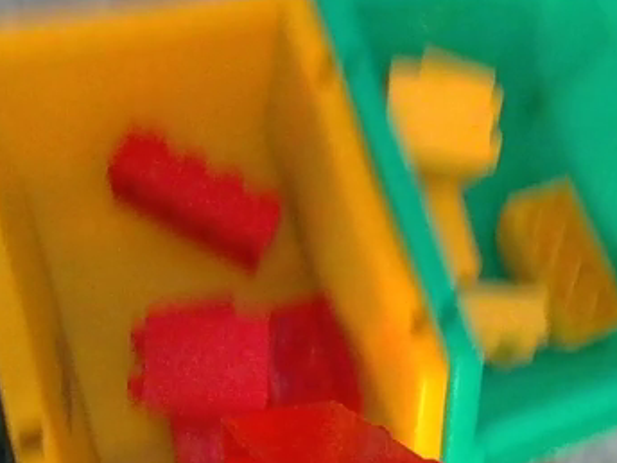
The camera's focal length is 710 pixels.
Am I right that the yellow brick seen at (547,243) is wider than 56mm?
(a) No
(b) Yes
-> a
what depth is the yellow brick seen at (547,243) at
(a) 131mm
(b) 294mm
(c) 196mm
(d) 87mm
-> b
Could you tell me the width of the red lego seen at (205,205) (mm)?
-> 27mm.
